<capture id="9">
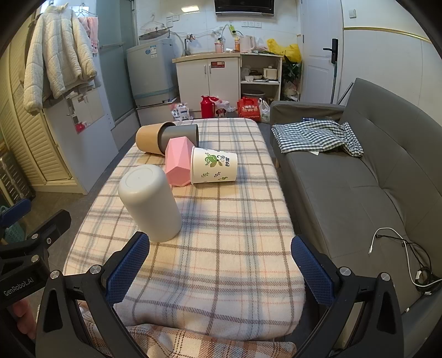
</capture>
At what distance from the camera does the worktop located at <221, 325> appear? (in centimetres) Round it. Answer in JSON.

{"value_cm": 14}

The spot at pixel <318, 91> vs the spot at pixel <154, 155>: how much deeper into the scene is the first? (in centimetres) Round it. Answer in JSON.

{"value_cm": 92}

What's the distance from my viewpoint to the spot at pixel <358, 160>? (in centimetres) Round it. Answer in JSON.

{"value_cm": 70}

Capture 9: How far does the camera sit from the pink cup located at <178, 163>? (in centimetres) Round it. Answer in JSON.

{"value_cm": 30}

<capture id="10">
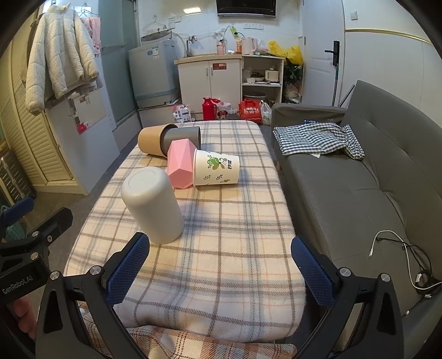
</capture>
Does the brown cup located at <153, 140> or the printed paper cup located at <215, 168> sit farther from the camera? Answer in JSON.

{"value": "brown cup"}

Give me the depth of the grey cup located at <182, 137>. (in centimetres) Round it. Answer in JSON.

{"value_cm": 37}

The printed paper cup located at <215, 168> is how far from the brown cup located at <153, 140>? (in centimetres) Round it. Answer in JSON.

{"value_cm": 19}

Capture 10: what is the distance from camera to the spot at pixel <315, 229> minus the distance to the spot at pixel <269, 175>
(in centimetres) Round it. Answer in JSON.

{"value_cm": 14}

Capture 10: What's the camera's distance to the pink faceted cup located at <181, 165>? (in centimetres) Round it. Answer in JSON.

{"value_cm": 30}

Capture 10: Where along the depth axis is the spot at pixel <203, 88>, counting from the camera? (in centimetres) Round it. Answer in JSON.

{"value_cm": 170}

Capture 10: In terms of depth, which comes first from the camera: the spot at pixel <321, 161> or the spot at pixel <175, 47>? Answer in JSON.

{"value": "spot at pixel <321, 161>"}

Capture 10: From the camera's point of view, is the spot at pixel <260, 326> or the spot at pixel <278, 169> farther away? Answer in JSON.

{"value": "spot at pixel <278, 169>"}

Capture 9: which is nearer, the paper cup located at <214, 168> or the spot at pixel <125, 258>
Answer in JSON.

{"value": "spot at pixel <125, 258>"}

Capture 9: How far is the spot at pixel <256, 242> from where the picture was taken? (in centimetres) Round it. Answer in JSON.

{"value_cm": 23}

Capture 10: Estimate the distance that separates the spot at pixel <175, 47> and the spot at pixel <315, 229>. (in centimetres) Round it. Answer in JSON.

{"value_cm": 233}

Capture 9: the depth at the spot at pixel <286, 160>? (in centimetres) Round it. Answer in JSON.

{"value_cm": 78}

